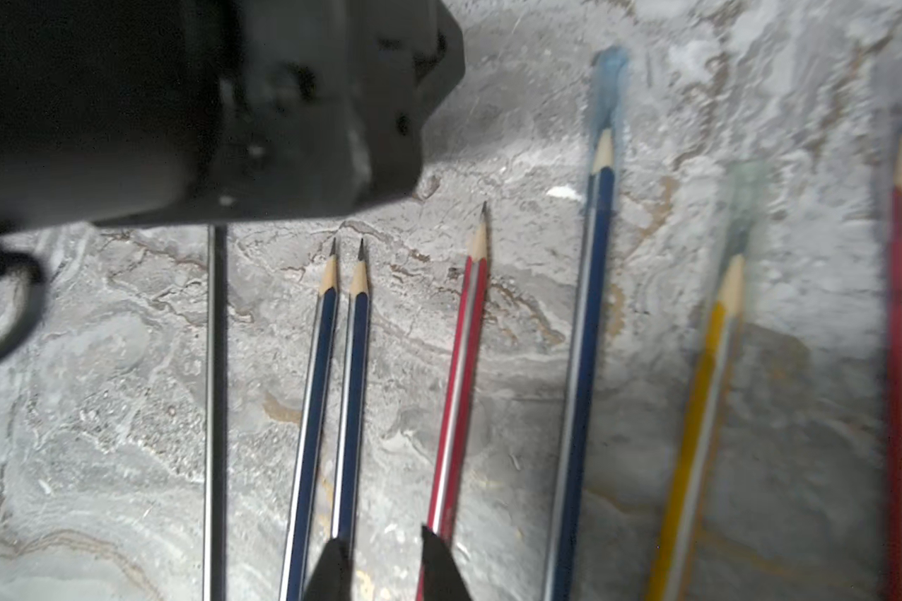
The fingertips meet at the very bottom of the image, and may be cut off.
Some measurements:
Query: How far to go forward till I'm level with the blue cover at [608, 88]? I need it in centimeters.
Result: Around 9.3 cm.
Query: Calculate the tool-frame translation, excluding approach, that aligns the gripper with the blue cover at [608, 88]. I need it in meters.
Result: 0.065 m to the right, 0.076 m up.
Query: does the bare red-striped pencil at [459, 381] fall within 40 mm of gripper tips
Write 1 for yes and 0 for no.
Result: 0
